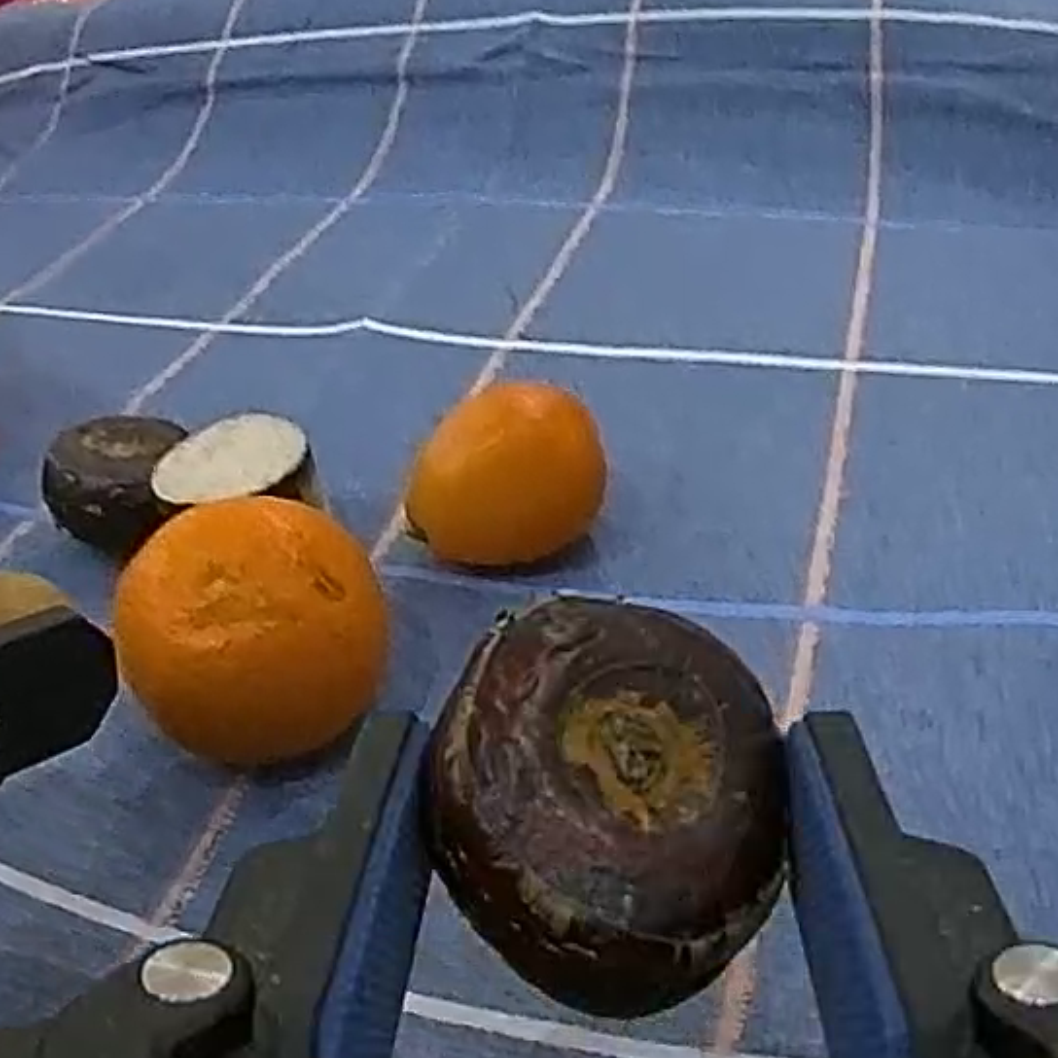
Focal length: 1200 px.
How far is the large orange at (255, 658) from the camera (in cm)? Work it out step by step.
True size ≈ 4.4 cm
Edges: (229, 500), (273, 763)
Size in pixels = √((273 − 229)² + (763 − 500)²) = 267 px
Depth = focal length × true size / size in pixels = 1200 × 4.4 / 267 = 19.8 cm
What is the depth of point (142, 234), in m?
0.396
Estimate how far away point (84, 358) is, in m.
0.321
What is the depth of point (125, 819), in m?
0.183
